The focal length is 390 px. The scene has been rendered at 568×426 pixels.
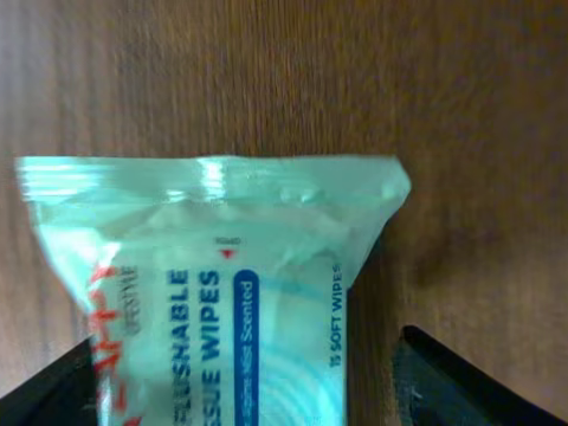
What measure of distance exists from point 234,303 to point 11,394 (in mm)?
39

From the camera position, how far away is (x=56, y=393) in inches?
2.62

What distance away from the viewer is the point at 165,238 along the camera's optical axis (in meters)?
0.071

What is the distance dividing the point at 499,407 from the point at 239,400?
0.149 feet

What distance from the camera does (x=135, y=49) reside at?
105 mm

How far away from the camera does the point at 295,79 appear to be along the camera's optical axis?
106 mm

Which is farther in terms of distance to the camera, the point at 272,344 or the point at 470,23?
the point at 470,23

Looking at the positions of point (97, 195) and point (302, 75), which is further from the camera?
point (302, 75)

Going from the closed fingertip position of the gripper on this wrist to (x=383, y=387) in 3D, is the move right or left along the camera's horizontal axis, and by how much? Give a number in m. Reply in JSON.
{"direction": "right", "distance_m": 0.036}

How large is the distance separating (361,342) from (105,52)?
113 mm

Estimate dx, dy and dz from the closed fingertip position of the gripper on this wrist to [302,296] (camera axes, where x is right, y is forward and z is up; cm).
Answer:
(0.9, -2.1, 1.8)

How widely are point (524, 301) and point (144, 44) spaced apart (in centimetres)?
13.1

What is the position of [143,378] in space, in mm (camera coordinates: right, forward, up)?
(-26, 71, -31)

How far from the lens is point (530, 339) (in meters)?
0.116

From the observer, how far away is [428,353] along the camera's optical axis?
3.40 inches

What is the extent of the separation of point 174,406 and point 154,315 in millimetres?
19

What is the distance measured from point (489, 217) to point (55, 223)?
0.110 metres

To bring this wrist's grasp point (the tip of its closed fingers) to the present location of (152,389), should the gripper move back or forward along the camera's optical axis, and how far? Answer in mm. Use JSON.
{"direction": "back", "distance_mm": 24}

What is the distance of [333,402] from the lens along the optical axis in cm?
7.8

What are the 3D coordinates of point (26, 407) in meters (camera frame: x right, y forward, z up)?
(-0.041, 0.059, -0.031)

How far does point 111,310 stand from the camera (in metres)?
0.069

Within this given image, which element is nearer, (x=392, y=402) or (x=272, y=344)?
(x=272, y=344)

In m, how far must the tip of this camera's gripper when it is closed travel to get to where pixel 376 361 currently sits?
0.042

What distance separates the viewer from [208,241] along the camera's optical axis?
71mm

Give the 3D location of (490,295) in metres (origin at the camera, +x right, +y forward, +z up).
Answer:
(0.060, 0.114, -0.024)
